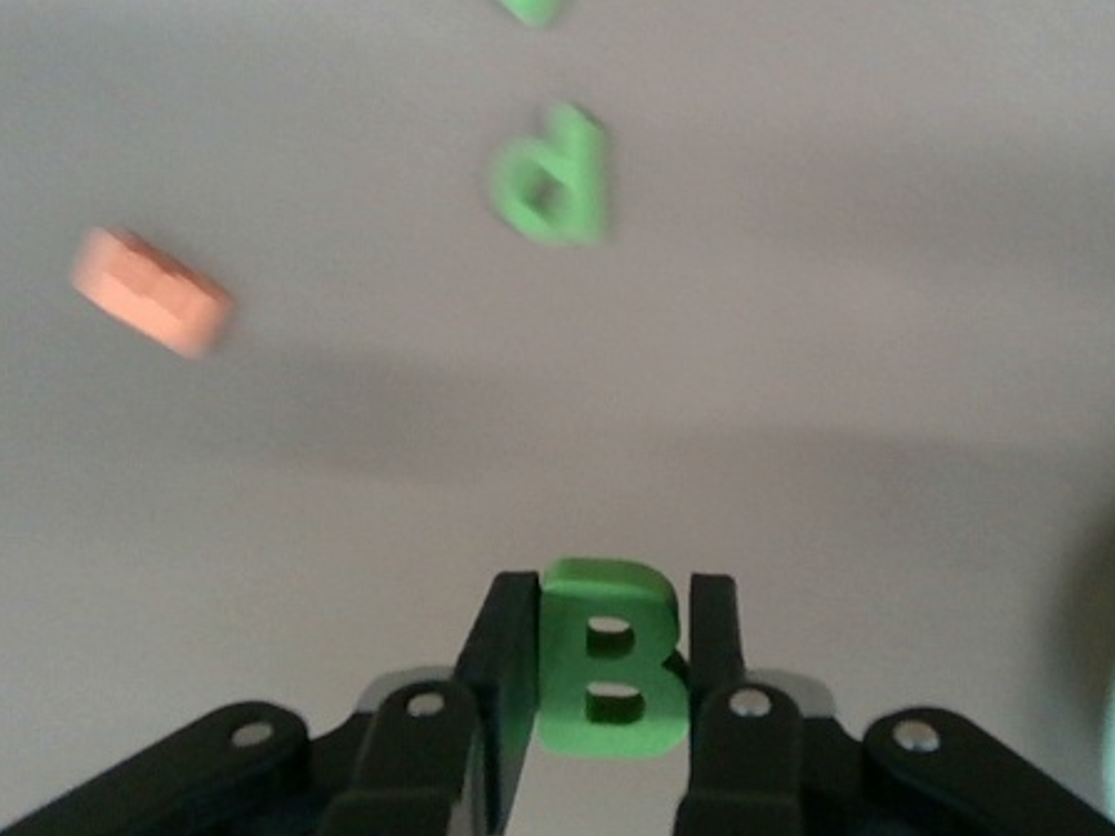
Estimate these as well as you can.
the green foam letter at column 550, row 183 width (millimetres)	30
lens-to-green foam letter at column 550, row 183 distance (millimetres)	253
